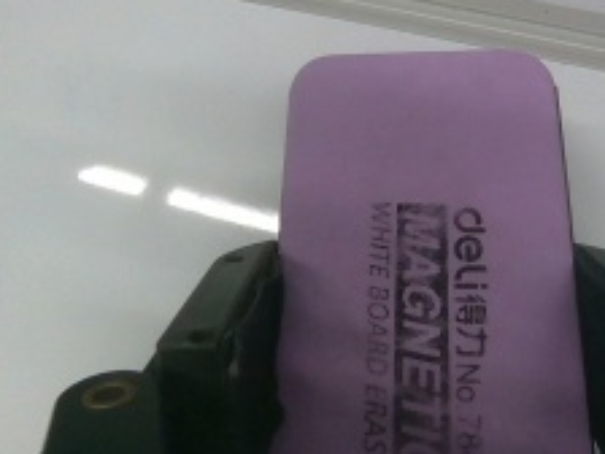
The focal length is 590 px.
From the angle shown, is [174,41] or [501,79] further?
[174,41]

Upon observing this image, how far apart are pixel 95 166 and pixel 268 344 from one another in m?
0.09

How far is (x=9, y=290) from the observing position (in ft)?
0.47

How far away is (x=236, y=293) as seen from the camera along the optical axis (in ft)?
0.26

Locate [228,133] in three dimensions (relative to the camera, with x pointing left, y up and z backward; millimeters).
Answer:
(18, 23, -153)

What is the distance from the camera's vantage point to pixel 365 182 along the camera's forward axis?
90mm

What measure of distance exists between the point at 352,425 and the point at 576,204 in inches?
3.38

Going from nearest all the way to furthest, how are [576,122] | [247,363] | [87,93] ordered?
1. [247,363]
2. [576,122]
3. [87,93]

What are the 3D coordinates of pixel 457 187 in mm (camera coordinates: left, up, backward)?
(-24, 6, -87)

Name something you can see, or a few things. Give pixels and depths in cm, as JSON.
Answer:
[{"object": "purple magnetic whiteboard eraser", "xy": [428, 314], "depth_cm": 8.2}]

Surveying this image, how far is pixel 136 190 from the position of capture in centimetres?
15.0

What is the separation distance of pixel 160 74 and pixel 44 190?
4.2cm

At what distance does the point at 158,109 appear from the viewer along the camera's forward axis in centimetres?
15.9

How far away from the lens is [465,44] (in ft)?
0.51

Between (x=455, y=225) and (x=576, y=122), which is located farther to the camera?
(x=576, y=122)

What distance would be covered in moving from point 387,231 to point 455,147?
0.056 feet

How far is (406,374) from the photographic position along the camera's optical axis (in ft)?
0.26

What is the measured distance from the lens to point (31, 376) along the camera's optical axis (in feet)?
0.44
